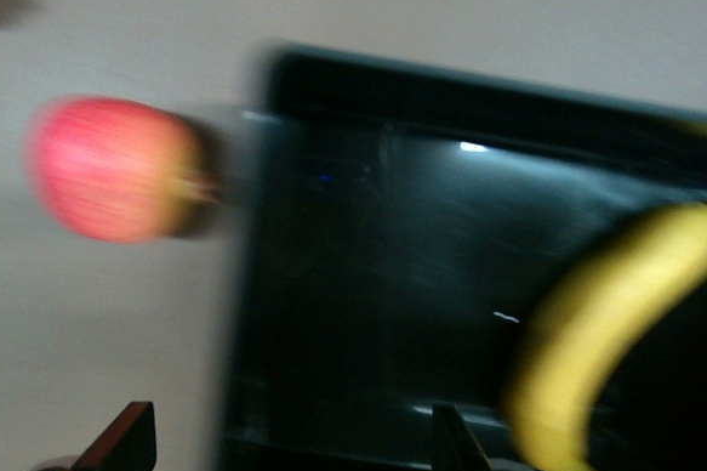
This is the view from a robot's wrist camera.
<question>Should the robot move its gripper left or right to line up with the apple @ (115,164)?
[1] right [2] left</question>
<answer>[2] left</answer>
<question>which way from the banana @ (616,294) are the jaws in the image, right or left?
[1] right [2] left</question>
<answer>[2] left</answer>
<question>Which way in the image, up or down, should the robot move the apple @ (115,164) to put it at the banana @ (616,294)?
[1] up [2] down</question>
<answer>[2] down</answer>
